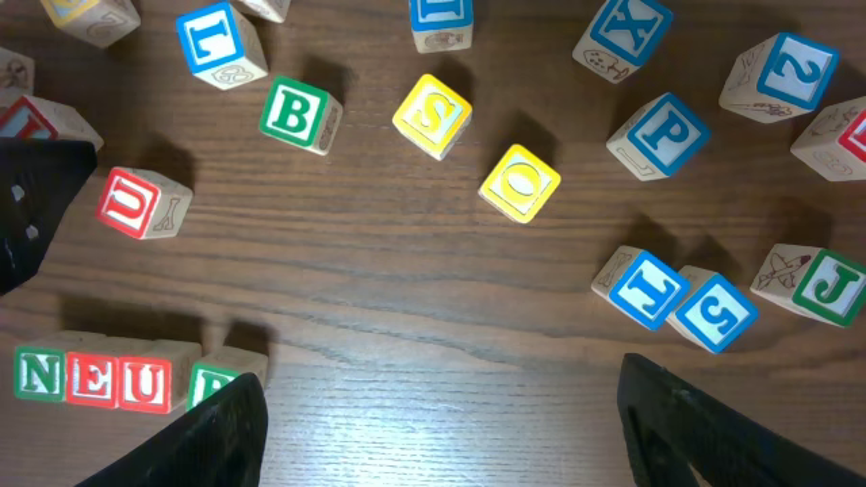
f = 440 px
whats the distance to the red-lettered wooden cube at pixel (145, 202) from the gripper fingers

209 mm

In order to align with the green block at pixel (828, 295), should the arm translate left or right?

right

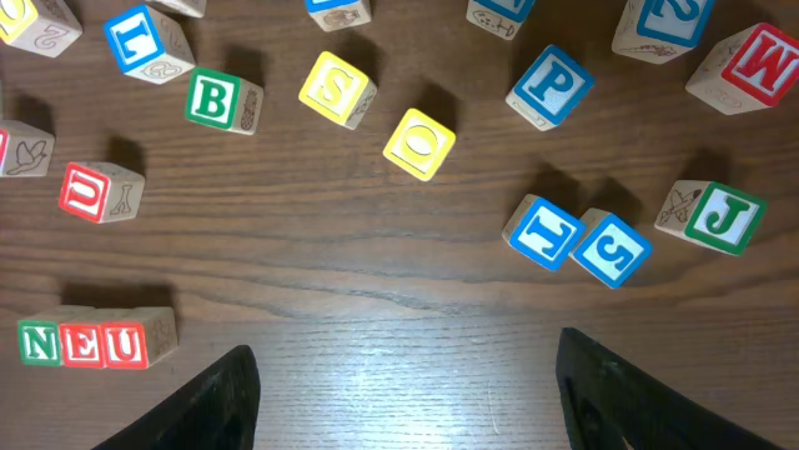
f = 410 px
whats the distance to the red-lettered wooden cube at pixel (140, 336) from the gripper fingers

227 mm

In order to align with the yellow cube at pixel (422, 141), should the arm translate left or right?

right

